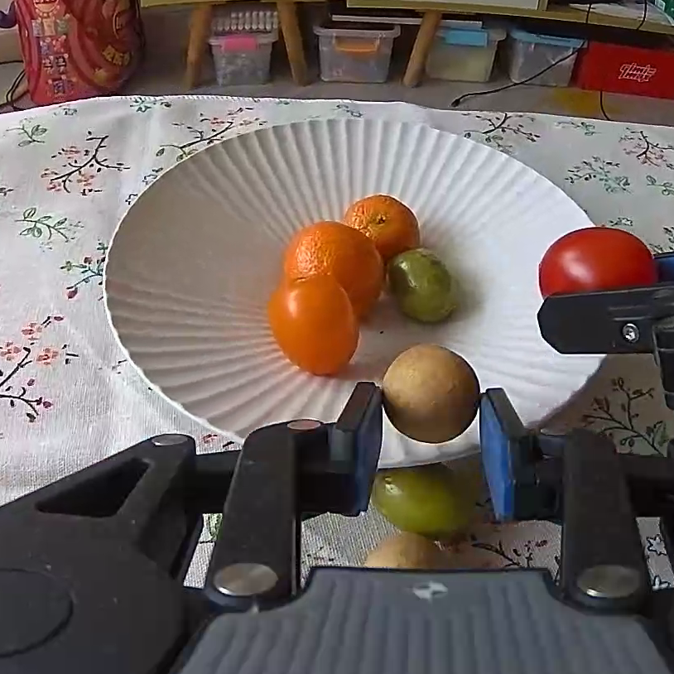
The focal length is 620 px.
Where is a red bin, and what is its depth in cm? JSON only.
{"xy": [77, 22], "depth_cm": 97.1}
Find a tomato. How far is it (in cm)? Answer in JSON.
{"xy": [597, 257], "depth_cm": 18.2}
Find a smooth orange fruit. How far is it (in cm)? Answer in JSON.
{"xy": [312, 318], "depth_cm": 21.7}
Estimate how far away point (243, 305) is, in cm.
25.0
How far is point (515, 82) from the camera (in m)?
1.312
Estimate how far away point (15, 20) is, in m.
0.975
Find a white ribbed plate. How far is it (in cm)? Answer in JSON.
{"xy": [197, 250], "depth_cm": 25.7}
